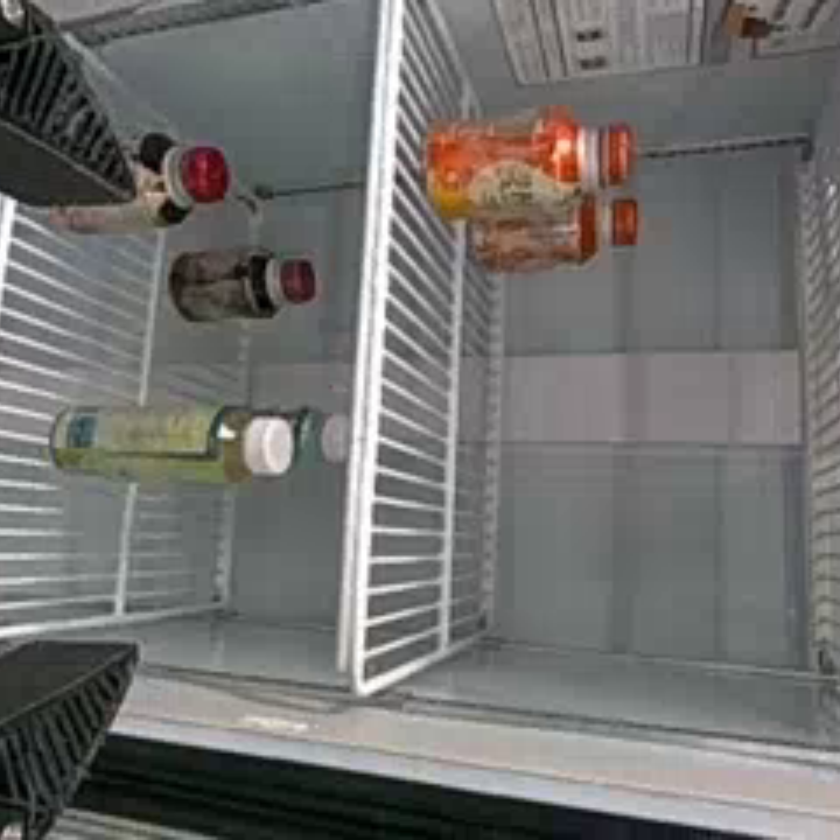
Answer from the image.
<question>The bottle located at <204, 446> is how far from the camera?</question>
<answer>The camera is 52.3 cm from the bottle located at <204, 446>.</answer>
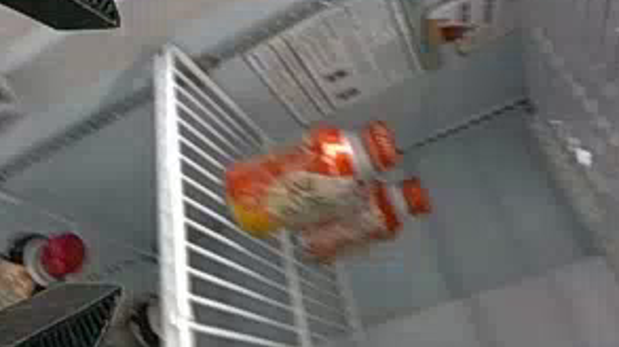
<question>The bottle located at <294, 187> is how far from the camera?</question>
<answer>The camera is 33.3 cm from the bottle located at <294, 187>.</answer>
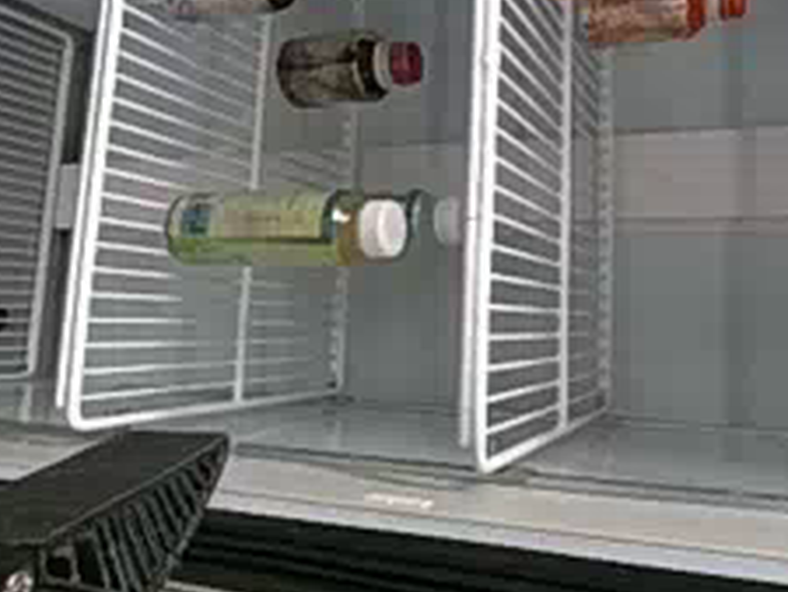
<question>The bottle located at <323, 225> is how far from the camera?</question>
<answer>The camera is 52.5 cm from the bottle located at <323, 225>.</answer>
